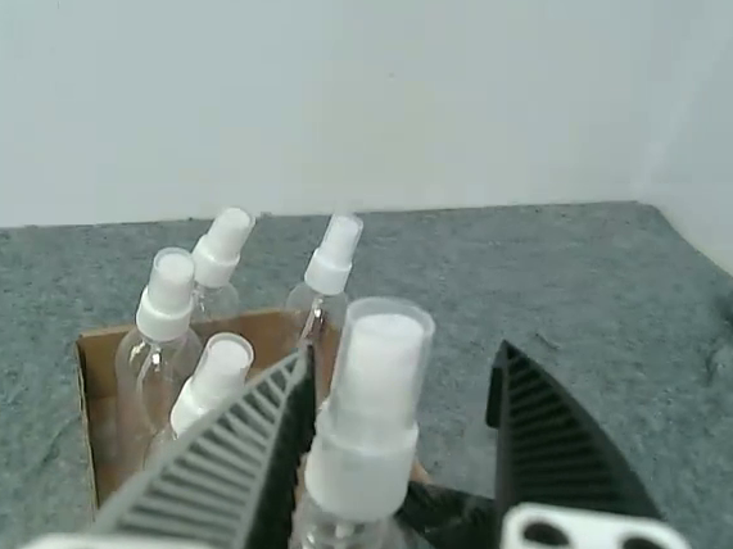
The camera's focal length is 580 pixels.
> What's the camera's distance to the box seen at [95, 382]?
391 mm
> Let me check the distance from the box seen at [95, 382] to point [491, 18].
444 mm
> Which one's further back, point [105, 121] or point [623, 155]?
Point [623, 155]
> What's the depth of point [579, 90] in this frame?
614 mm
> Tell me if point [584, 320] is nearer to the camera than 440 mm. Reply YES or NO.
NO
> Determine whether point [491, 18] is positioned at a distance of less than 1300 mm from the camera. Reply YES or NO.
YES
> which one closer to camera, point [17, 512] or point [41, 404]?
Point [17, 512]
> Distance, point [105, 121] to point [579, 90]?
466 mm
